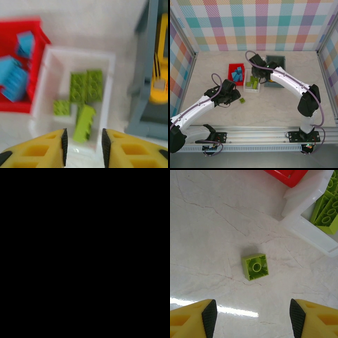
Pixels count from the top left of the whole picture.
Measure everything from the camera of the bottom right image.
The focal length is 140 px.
Question: What depth would a depth sensor at the camera report for the green brick @ 255,266?
Answer: 0.199 m.

Question: Which has more distance from the camera: point 200,288 or point 293,274?
Answer: Point 293,274.

Question: In the actual world, point 298,217 is how far from the green brick @ 255,266?
Answer: 0.089 m.

Question: How far back from the lens is point 240,318?
Answer: 0.217 m.

Question: Guess how far point 250,322 is from the lens.
Answer: 0.225 m.

